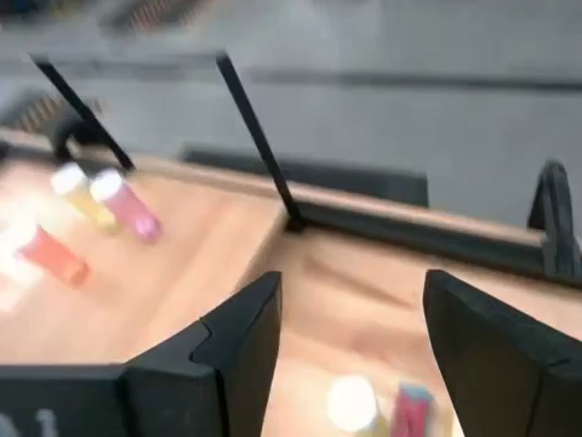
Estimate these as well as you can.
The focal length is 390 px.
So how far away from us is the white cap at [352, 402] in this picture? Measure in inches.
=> 8.3 in.
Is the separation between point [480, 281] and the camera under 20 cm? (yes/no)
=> No.
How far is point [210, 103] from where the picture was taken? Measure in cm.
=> 228.1 cm.
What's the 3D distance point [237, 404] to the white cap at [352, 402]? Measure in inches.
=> 6.3 in.
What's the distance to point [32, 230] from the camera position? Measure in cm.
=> 32.2 cm.
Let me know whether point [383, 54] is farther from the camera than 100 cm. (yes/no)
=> Yes.
